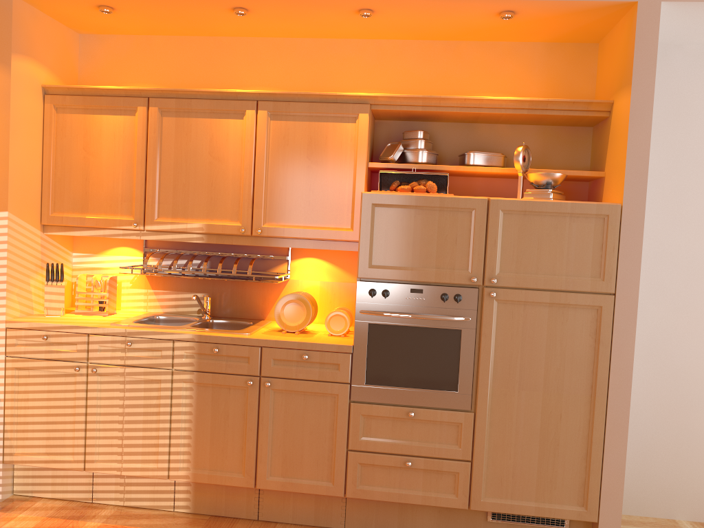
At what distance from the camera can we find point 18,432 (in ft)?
10.4

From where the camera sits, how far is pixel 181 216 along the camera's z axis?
3296mm

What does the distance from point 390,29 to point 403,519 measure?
8.35ft

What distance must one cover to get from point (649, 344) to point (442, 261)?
54.4 inches

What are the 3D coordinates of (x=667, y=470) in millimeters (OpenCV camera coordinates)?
(1751, 1148, 3387)

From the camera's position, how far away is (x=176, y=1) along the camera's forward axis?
3.02 m

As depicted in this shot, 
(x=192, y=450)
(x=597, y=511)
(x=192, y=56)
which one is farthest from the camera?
(x=192, y=56)

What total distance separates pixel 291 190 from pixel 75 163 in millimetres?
1216

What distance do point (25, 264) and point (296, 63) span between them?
1.86m

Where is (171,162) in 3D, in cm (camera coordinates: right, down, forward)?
(-97, -55, 329)

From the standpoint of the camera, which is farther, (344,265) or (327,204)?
(344,265)

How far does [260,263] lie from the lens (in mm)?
3591

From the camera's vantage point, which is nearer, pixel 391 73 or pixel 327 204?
pixel 327 204

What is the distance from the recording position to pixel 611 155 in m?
2.98

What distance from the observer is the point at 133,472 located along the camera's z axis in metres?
3.10

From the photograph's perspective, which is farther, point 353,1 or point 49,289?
point 49,289

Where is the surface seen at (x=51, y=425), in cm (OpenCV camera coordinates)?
(-155, 84, 315)

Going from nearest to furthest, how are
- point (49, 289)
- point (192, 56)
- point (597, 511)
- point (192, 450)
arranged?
point (597, 511), point (192, 450), point (49, 289), point (192, 56)

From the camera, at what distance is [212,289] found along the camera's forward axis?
3.63 m

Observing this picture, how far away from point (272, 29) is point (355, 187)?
103 cm

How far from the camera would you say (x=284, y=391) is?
9.83 feet

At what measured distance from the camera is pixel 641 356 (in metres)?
3.37

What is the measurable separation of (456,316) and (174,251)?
1757 mm
